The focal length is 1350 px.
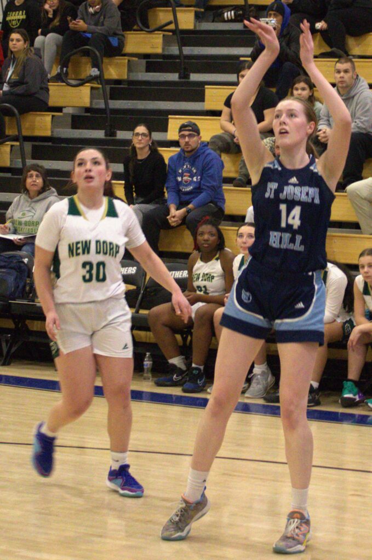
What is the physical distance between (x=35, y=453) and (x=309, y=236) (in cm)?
213

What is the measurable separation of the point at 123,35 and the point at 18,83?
1623 millimetres

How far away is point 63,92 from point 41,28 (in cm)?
131

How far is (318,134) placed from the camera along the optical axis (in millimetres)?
11910

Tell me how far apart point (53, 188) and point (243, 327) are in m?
7.84

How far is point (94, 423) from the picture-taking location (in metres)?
8.56

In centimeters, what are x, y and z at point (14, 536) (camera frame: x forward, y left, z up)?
(514, 65, -98)

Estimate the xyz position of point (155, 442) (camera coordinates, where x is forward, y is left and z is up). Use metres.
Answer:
(7.82, 0.18, -0.95)

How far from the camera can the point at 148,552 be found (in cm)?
496

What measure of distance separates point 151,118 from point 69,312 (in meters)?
9.72

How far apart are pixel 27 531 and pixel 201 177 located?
715 centimetres

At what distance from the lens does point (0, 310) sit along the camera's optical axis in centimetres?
1152

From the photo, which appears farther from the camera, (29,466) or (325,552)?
(29,466)

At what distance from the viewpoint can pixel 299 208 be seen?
500 cm

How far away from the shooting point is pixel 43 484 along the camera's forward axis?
637cm

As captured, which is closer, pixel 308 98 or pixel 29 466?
pixel 29 466

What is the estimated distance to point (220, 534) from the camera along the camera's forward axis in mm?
5377

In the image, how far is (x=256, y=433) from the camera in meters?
8.40

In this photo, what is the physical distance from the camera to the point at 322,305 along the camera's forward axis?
201 inches

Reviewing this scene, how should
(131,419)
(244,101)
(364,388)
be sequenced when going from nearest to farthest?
(244,101) → (131,419) → (364,388)

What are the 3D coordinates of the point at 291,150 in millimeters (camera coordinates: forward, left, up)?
(5085, -397, 491)

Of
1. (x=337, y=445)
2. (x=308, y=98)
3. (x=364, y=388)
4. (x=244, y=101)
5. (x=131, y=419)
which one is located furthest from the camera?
(x=308, y=98)

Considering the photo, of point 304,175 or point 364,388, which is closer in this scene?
point 304,175
